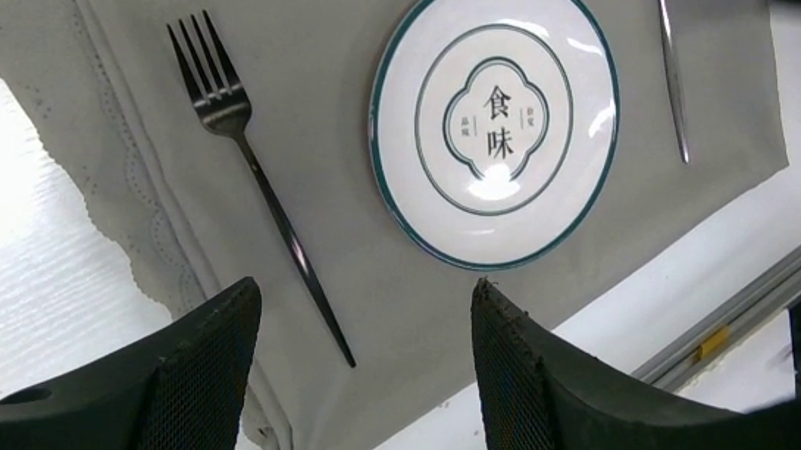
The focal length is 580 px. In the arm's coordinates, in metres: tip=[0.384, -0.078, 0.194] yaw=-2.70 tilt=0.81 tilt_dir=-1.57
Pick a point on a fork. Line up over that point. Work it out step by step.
Fork: pixel (256, 181)
Spot straight below the gripper: (241, 204)
Error right in the picture ≈ 0.009 m
Error up in the picture ≈ 0.012 m
Picture right, in the arm's axes = (cos(yaw), sin(yaw)) = (cos(-2.70), sin(-2.70)) = (-0.904, -0.427)
Picture up, in the arm's axes = (-sin(yaw), cos(yaw)) = (0.427, -0.904)
Move = error right · picture right + error up · picture up = 0.009 · (-0.904, -0.427) + 0.012 · (0.427, -0.904) = (-0.003, -0.015) m
Target = tip + move = (0.384, -0.078) + (-0.003, -0.015) = (0.381, -0.093) m
Length of the move = √((-0.003)² + (-0.015)²) = 0.015 m
Already lined up (within 0.02 m)? 0.015 < 0.02, so yes
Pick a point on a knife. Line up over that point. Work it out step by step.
Knife: pixel (665, 12)
Spot straight below the gripper: (241, 204)
Error right in the picture ≈ 0.298 m
Error up in the picture ≈ 0.123 m
Picture right, in the arm's axes = (cos(yaw), sin(yaw)) = (cos(-2.70), sin(-2.70)) = (-0.904, -0.427)
Picture up, in the arm's axes = (-sin(yaw), cos(yaw)) = (0.427, -0.904)
Move = error right · picture right + error up · picture up = 0.298 · (-0.904, -0.427) + 0.123 · (0.427, -0.904) = (-0.217, -0.238) m
Target = tip + move = (0.384, -0.078) + (-0.217, -0.238) = (0.167, -0.316) m
Length of the move = √((-0.217)² + (-0.238)²) = 0.322 m
Already lined up (within 0.02 m)? 0.322 ≥ 0.02, so no
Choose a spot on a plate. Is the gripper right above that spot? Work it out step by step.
Plate: pixel (494, 115)
Spot straight below the gripper: (241, 204)
Error right in the picture ≈ 0.157 m
Error up in the picture ≈ 0.050 m
Picture right, in the arm's axes = (cos(yaw), sin(yaw)) = (cos(-2.70), sin(-2.70)) = (-0.904, -0.427)
Picture up, in the arm's axes = (-sin(yaw), cos(yaw)) = (0.427, -0.904)
Move = error right · picture right + error up · picture up = 0.157 · (-0.904, -0.427) + 0.050 · (0.427, -0.904) = (-0.121, -0.112) m
Target = tip + move = (0.384, -0.078) + (-0.121, -0.112) = (0.263, -0.190) m
Length of the move = √((-0.121)² + (-0.112)²) = 0.165 m
Lined up (within 0.02 m)? 0.165 ≥ 0.02, so no
